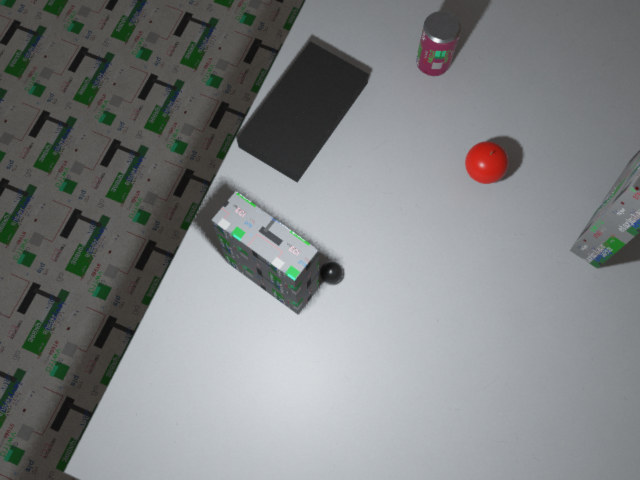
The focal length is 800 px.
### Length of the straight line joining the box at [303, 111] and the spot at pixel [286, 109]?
0.1 ft

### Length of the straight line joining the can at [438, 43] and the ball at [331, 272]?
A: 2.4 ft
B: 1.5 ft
B

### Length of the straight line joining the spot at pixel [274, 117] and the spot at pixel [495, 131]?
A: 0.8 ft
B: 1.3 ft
B

